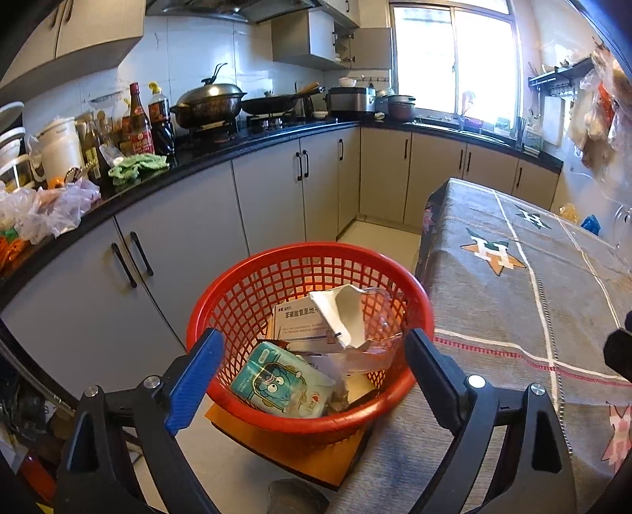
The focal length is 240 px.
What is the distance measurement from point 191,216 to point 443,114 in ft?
6.627

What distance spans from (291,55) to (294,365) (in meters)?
1.743

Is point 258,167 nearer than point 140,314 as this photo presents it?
No

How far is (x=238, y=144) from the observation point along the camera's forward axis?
0.664 metres

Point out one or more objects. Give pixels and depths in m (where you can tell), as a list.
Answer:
- torn white carton (341, 312): 0.188 m
- teal tissue pack (283, 386): 0.183 m
- white medicine box (300, 320): 0.222 m
- red basket (253, 277): 0.272 m
- orange stool (292, 447)

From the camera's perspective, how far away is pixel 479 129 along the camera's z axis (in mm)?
1337

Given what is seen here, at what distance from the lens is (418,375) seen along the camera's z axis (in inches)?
3.46

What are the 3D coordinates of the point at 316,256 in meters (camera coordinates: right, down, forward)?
(0.003, -0.007, 0.281)

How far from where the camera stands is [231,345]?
234 millimetres

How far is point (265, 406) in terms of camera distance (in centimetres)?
17.1

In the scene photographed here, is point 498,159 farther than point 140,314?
Yes

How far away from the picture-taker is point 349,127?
1.315m

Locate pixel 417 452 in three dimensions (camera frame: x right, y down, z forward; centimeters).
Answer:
(6.1, 11.3, 10.2)

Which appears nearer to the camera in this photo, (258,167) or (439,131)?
(258,167)

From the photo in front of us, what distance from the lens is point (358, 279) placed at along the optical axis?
0.897 ft

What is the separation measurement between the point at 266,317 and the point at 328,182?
1106mm

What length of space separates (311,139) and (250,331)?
3.241 feet

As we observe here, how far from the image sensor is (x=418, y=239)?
5.334 ft
